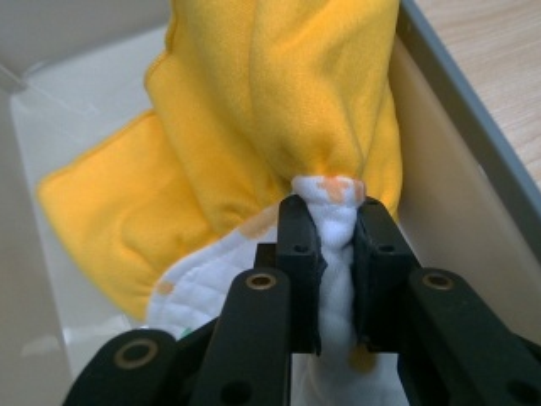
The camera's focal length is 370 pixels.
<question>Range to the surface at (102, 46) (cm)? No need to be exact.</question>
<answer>23 cm</answer>
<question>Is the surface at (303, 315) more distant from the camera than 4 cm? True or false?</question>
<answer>true</answer>
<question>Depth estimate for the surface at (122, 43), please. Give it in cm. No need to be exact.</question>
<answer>23 cm</answer>
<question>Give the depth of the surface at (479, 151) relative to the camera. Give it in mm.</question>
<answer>111 mm</answer>
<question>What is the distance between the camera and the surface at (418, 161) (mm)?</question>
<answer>140 mm</answer>
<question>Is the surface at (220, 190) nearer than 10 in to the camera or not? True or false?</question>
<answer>true</answer>
